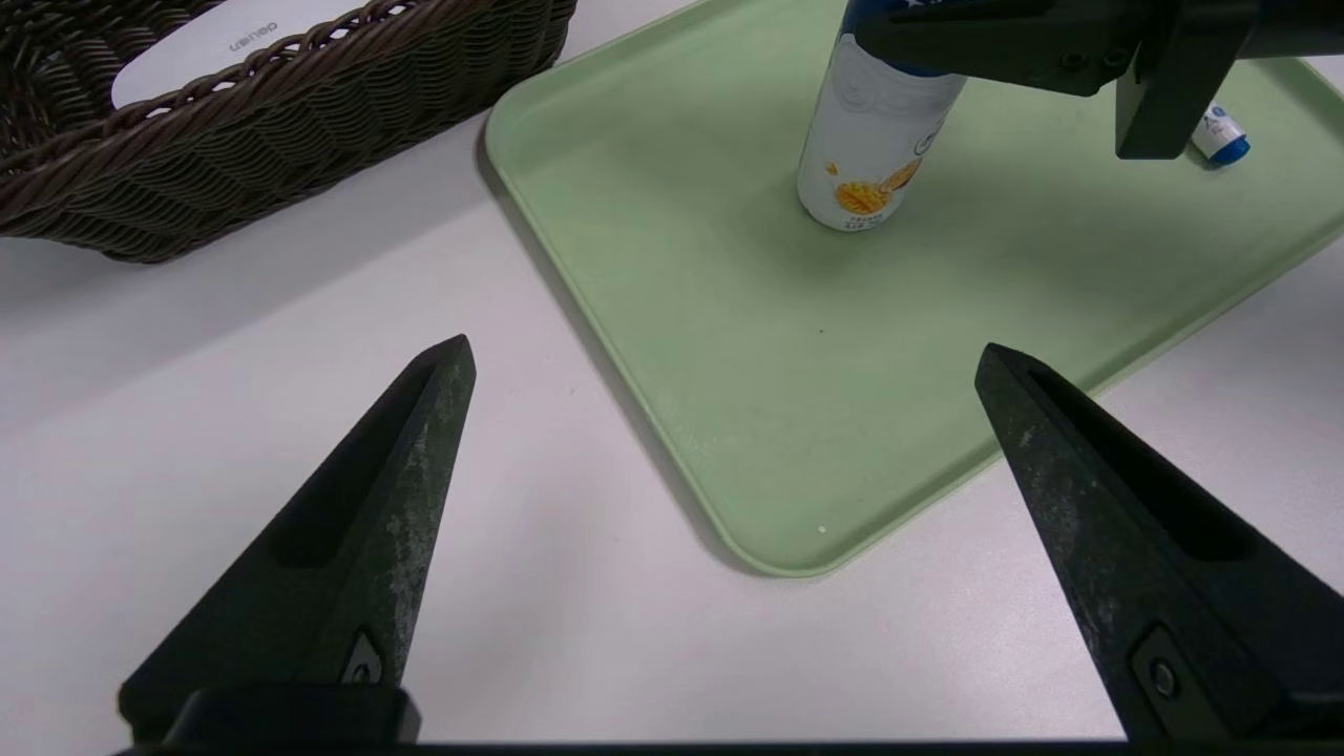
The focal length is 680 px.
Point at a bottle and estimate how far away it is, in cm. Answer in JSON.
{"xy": [866, 158], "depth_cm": 26.0}
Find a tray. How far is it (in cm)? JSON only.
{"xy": [735, 316], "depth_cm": 30.8}
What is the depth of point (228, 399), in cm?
29.7
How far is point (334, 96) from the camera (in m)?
0.262
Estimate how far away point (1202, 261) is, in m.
0.317
